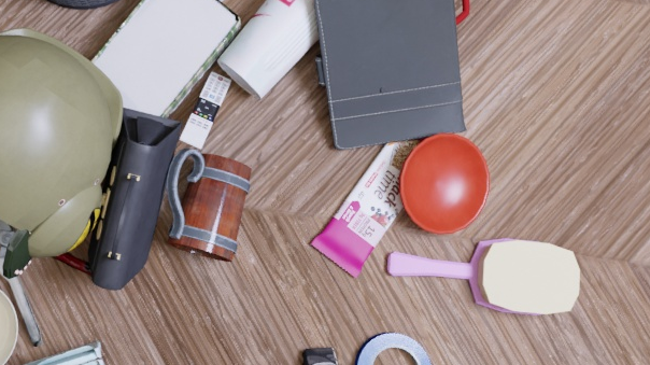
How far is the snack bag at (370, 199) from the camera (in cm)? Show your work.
Edge pixels: (417, 141), (330, 259)
Physical size across the view ~ 18.1 cm
Size in pixels = sqrt((417 - 330)**2 + (259 - 141)**2) = 147 px
Focal length ~ 990 px
Depth = focal length * physical size / size in pixels = 990 * 18.1 / 147 = 121.9 cm
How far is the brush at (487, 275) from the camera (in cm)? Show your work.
Edge pixels: (386, 264), (581, 282)
Physical size across the view ~ 23.7 cm
Size in pixels = sqrt((581 - 386)**2 + (282 - 264)**2) = 196 px
Depth = focal length * physical size / size in pixels = 990 * 23.7 / 196 = 119.7 cm
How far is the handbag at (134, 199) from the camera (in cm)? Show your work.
Edge pixels: (153, 115), (107, 289)
Physical size across the view ~ 19.6 cm
Size in pixels = sqrt((153 - 107)**2 + (289 - 115)**2) = 180 px
Depth = focal length * physical size / size in pixels = 990 * 19.6 / 180 = 107.8 cm
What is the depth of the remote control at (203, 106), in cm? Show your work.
Edge pixels: (221, 74), (189, 146)
Physical size across the view ~ 9.4 cm
Size in pixels = sqrt((221 - 189)**2 + (146 - 74)**2) = 79 px
Depth = focal length * physical size / size in pixels = 990 * 9.4 / 79 = 117.8 cm
